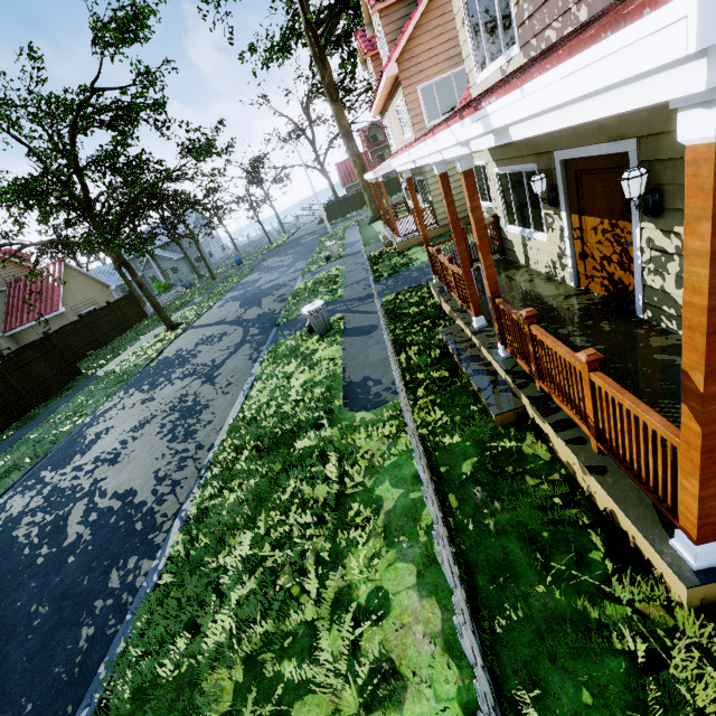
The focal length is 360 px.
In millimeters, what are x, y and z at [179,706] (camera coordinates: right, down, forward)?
(-1647, 3217, 3305)

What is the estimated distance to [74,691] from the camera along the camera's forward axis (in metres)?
3.94

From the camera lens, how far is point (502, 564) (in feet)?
10.5

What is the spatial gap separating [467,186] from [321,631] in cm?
492

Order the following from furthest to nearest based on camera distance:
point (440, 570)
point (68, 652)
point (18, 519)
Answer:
point (18, 519) → point (68, 652) → point (440, 570)

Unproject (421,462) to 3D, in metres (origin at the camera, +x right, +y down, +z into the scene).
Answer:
(0.65, 1.07, 3.67)

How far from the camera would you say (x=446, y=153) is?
409 centimetres

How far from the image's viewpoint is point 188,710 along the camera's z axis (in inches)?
126

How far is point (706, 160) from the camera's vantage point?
4.50 feet

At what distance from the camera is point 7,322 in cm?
2764

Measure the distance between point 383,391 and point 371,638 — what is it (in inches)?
160

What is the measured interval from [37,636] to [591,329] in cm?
866

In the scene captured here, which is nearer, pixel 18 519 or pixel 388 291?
pixel 18 519

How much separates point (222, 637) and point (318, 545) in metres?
1.29

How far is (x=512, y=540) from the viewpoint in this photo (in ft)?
11.0

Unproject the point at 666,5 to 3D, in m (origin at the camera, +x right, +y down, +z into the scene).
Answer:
(0.98, -1.12, 1.13)

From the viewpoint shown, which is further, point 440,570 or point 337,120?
point 337,120

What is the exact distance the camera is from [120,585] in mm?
5055

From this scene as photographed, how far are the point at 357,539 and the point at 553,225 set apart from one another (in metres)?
6.02

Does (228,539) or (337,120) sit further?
(337,120)

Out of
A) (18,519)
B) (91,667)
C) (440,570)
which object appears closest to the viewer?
(440,570)

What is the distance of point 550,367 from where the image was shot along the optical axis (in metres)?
3.84

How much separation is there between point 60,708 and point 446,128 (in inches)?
287
